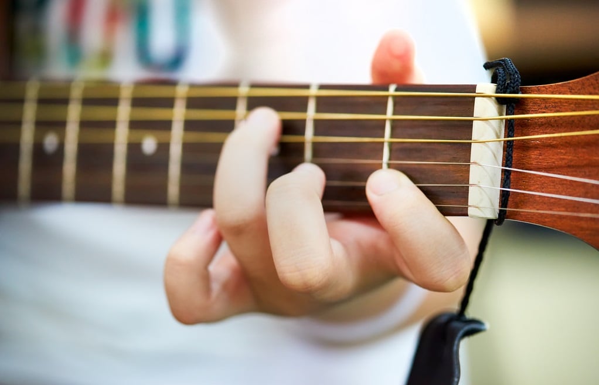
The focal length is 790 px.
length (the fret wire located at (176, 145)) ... 4 centimeters
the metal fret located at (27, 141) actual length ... 5 centimeters
